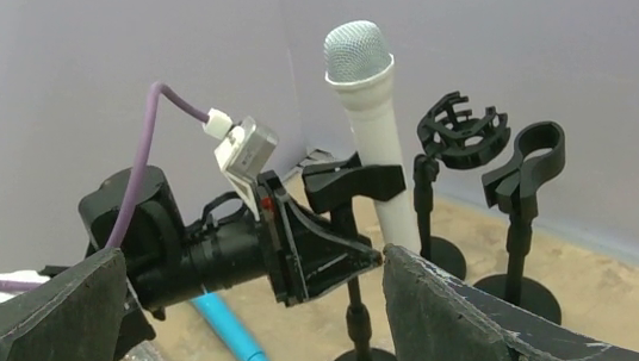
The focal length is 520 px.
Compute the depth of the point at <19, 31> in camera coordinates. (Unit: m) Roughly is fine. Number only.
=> 0.60
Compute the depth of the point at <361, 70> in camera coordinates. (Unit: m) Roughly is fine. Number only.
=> 0.35
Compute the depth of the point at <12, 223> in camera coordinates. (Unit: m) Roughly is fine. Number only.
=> 0.65
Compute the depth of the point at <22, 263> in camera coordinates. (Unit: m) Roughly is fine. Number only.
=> 0.68
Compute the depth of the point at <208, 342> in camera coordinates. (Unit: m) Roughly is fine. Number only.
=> 0.69
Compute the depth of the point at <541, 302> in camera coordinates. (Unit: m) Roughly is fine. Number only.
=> 0.66
